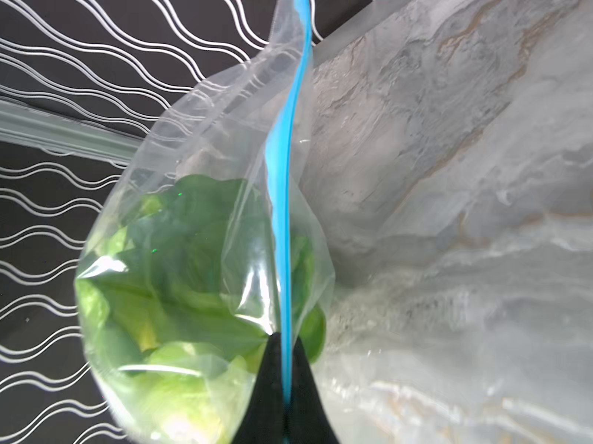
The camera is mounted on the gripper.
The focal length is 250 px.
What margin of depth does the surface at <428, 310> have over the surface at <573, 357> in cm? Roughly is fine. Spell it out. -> three centimetres
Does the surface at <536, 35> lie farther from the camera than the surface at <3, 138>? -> no
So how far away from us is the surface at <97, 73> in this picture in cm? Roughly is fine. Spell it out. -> twenty-six centimetres
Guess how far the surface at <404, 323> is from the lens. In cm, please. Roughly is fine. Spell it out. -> thirteen centimetres
